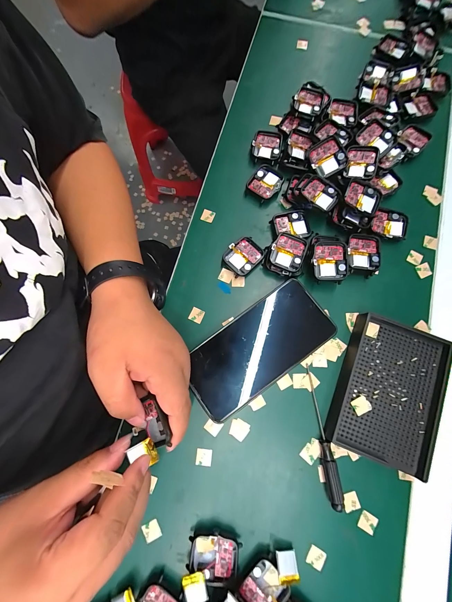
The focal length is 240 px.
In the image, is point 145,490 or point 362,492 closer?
point 145,490

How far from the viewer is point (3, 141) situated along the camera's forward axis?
0.16 meters

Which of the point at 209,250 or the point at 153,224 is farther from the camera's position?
the point at 153,224

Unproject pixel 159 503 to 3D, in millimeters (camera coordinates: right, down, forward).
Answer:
(-66, 200, 239)

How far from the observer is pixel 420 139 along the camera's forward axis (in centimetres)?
31.5

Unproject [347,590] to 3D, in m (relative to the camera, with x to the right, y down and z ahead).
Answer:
(0.112, 0.266, 0.221)

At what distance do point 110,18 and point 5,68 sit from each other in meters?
0.40

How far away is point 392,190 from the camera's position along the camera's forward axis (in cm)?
30.2

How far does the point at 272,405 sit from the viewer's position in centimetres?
25.7

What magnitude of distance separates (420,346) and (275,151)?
28.8cm

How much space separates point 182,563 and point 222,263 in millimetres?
302

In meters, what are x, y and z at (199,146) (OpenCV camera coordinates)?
(-0.069, -0.398, 0.620)

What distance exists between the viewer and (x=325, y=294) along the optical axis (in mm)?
279

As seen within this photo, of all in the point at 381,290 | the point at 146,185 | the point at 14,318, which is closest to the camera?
the point at 14,318

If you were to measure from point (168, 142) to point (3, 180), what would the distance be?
1.16 m

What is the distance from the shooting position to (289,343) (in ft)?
0.86

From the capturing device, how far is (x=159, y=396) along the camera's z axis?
0.642 feet

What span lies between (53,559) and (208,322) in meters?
0.20

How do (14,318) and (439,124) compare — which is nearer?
(14,318)

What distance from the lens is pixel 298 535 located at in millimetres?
232

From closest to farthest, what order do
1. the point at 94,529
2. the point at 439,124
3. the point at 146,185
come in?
the point at 94,529
the point at 439,124
the point at 146,185

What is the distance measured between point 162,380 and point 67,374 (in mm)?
96

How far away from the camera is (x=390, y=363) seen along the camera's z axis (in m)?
0.25
